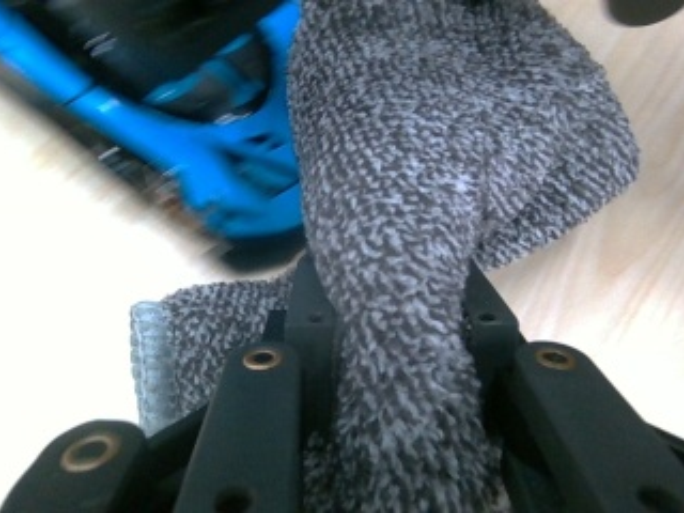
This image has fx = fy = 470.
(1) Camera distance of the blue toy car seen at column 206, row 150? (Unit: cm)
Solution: 10.5 cm
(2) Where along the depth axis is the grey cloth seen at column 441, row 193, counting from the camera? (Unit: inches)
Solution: 3.1 in
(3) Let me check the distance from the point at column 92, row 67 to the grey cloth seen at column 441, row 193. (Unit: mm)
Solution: 84 mm
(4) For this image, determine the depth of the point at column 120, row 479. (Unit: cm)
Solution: 5.1 cm
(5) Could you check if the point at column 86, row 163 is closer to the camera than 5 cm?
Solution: Nope
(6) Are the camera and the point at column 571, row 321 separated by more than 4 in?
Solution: Yep
